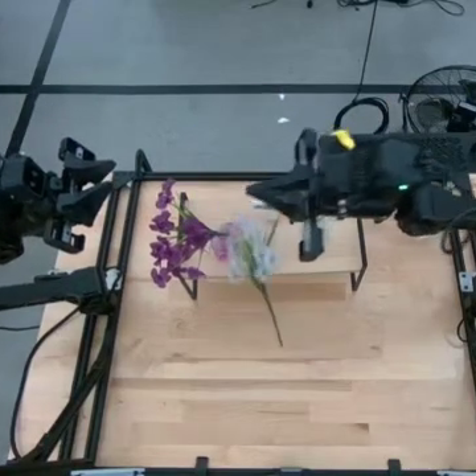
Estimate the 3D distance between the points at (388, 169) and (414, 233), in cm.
12.6
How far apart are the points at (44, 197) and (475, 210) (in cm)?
61.5
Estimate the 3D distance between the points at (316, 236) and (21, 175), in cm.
39.8
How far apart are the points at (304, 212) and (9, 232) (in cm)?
47.7
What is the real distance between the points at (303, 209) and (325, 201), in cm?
3.2
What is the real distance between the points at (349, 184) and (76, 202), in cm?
37.6
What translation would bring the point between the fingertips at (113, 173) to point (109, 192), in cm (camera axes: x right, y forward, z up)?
-0.4, -0.3, -2.6
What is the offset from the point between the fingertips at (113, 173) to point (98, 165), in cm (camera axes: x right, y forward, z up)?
-2.5, 1.1, 1.3
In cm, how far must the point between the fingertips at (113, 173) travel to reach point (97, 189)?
3.1
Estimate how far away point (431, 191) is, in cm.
58.8
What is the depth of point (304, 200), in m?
0.526
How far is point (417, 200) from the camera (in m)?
0.553
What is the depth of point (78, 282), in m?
0.901
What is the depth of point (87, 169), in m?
0.613
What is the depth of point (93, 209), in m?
0.604
